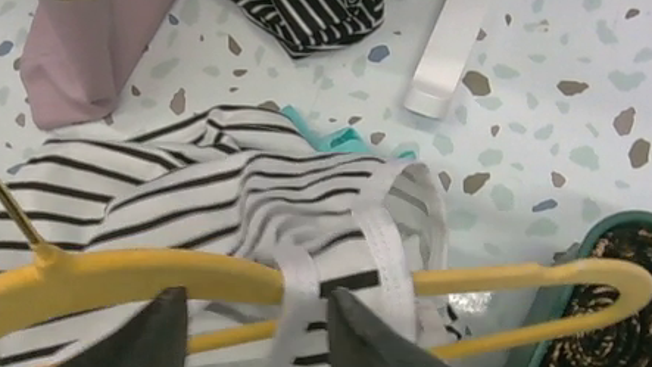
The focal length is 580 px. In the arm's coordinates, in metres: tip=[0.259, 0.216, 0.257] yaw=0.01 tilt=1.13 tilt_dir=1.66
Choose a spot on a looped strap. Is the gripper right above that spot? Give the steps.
Looped strap: at (292, 289)
Where the gripper would land: (270, 312)
Offset right in the picture: about 0.007 m
Offset up in the picture: about 0.007 m
Picture right, in the arm's axes = (cos(yaw), sin(yaw)) = (cos(0.01), sin(0.01)) = (1.000, 0.010)
Picture up, in the arm's axes = (-sin(yaw), cos(yaw)) = (-0.010, 1.000)
Move = offset right * picture right + offset up * picture up = 0.007 * (1.000, 0.010) + 0.007 * (-0.010, 1.000) = (0.007, 0.007) m
Goal = tip + move = (0.259, 0.216) + (0.007, 0.007) = (0.266, 0.223) m
Length of the move = sqrt(0.007^2 + 0.007^2) = 0.010 m
Lined up (within 0.02 m)? 0.010 < 0.02, so yes
